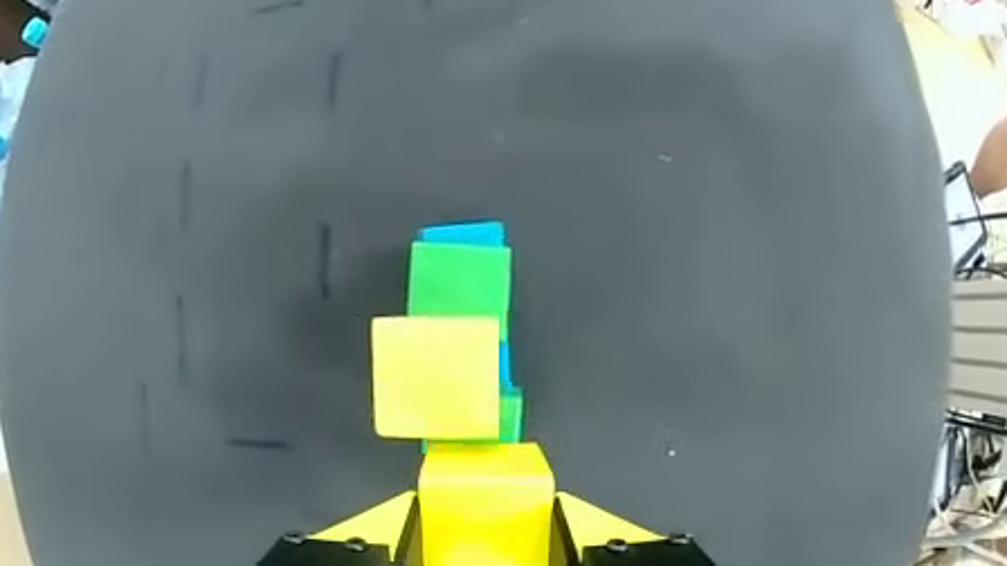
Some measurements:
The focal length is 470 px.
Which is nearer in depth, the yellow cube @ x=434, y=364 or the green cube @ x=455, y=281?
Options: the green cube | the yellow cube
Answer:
the yellow cube
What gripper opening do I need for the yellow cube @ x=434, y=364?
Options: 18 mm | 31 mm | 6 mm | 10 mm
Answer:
31 mm
